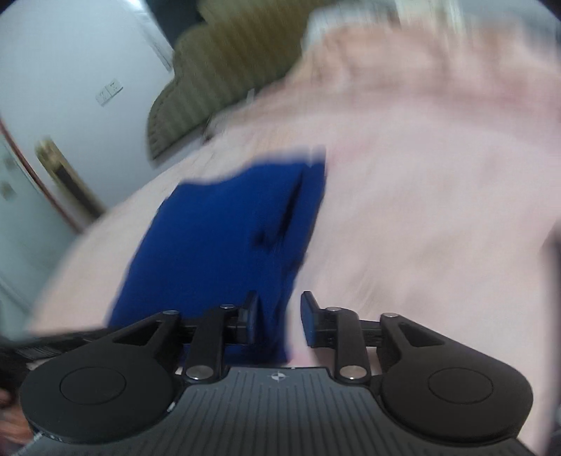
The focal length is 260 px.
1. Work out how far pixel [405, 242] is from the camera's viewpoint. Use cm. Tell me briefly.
It's about 17.1cm away.
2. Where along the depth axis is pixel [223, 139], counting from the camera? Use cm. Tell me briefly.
Roughly 67.1cm from the viewpoint.
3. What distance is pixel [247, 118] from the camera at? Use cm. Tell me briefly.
Depth: 65.7cm.
